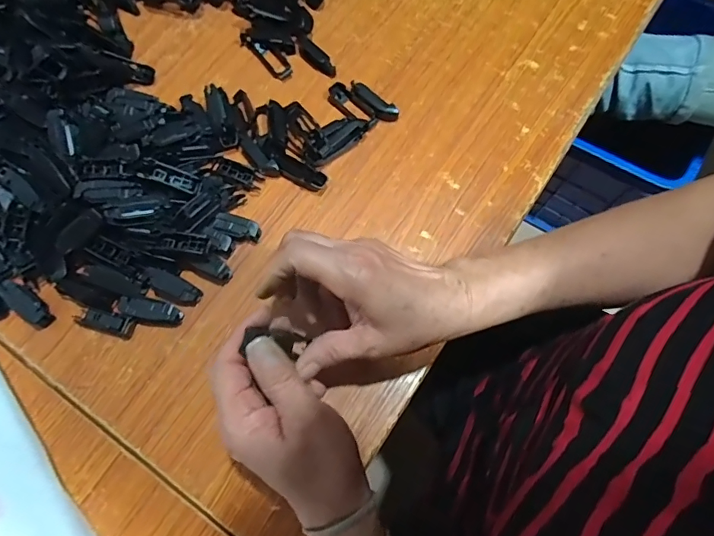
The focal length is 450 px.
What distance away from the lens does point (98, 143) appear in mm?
384

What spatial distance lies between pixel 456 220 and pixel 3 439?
395mm

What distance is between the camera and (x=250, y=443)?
259 mm

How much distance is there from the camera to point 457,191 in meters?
0.41

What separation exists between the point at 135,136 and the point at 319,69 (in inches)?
7.35

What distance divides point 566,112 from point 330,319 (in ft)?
1.00

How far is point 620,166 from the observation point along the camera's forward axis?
0.74 meters

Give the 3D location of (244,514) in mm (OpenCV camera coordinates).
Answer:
(-83, 183, 336)

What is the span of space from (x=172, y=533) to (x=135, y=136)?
31.6cm

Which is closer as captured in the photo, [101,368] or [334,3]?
[101,368]

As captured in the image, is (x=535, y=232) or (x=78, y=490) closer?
(x=78, y=490)

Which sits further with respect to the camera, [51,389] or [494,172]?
[494,172]

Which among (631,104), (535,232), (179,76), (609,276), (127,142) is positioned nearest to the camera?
(609,276)

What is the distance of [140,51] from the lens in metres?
0.46

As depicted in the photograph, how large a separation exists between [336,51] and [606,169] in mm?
533

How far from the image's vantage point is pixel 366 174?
420mm

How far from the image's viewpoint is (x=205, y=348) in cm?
37.3

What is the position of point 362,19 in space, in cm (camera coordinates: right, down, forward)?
(0.6, -25.8, 47.3)

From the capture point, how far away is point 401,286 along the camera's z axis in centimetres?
28.8

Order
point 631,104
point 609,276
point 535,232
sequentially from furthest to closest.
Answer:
point 535,232
point 631,104
point 609,276

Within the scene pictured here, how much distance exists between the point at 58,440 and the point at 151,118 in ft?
0.88

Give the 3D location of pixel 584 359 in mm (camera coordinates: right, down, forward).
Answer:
(137, 55, 274)

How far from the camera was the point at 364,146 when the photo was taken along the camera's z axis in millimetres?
427
